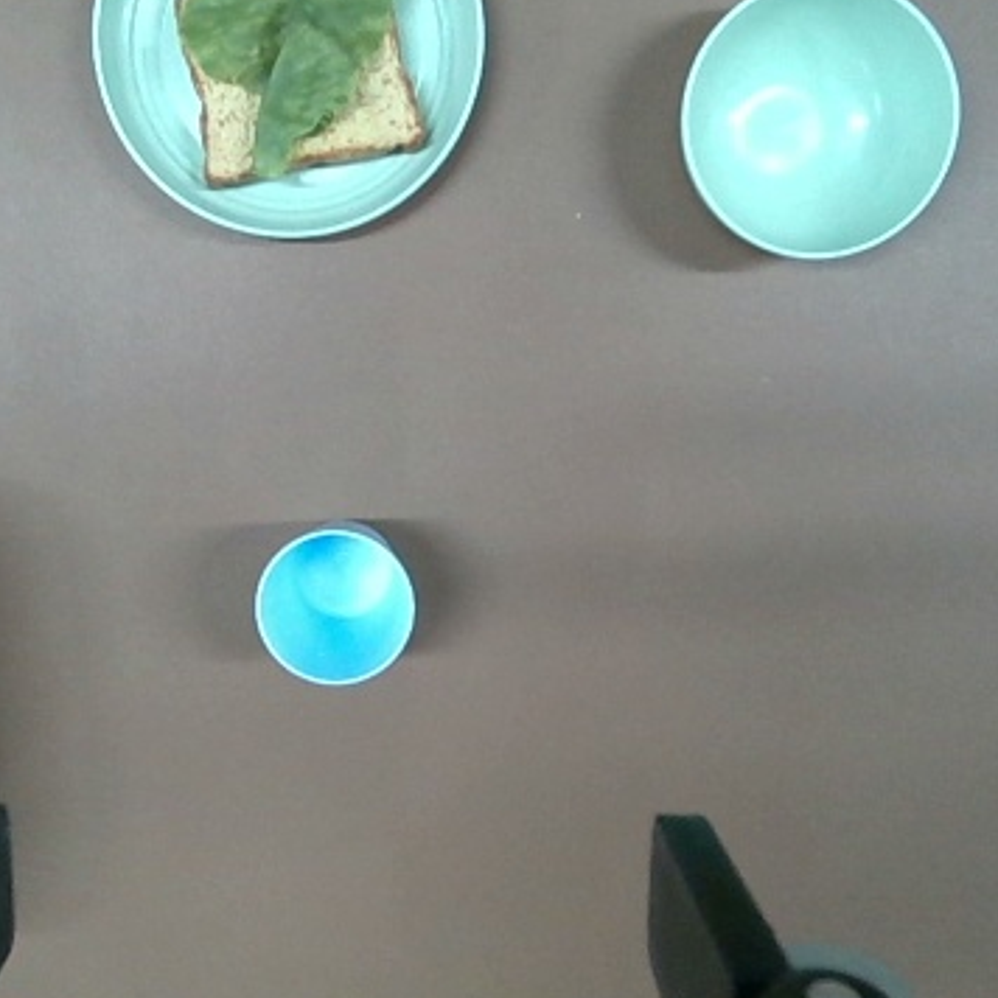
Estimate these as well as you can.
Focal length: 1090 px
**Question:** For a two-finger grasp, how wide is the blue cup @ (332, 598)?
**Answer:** 8.3 centimetres wide.

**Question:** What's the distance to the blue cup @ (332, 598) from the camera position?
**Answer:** I'd estimate 59.8 centimetres.

